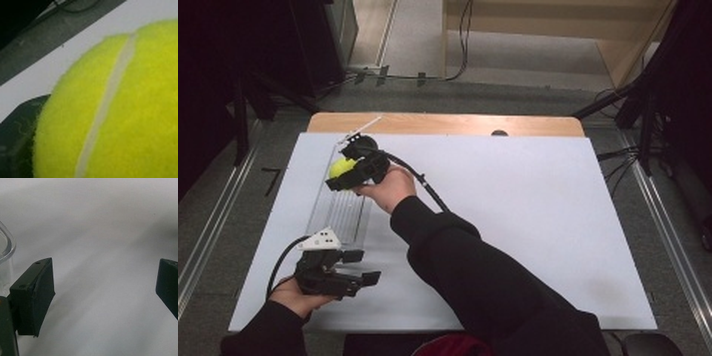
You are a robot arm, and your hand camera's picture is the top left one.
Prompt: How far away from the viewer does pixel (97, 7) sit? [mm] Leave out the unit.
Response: 1284

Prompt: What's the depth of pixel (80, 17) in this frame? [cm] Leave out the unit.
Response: 129.5

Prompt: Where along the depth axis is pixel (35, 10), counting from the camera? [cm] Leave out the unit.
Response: 131.0

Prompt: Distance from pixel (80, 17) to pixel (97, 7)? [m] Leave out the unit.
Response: 0.079

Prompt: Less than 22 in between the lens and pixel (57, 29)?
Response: no

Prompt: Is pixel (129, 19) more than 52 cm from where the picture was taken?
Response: no

